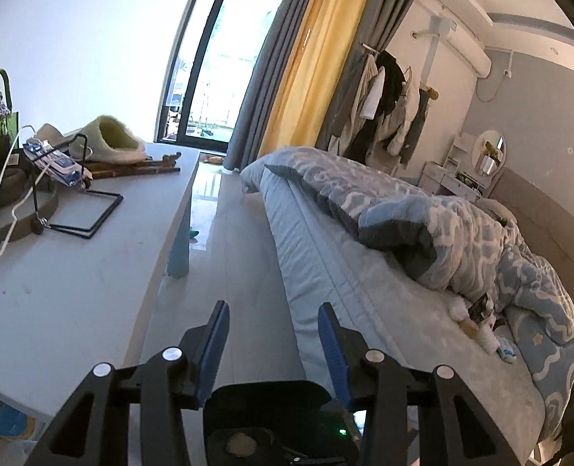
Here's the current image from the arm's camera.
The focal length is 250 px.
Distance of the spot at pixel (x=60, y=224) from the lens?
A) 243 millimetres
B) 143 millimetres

A)

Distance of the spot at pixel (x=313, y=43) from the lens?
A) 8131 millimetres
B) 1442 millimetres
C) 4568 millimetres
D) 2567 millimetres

B)

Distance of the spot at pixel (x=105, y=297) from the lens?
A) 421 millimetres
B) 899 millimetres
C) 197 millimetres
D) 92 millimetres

C)

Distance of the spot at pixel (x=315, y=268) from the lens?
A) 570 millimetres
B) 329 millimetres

A)

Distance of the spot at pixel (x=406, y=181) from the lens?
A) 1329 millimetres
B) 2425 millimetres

B)

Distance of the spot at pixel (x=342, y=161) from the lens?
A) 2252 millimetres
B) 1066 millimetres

B)

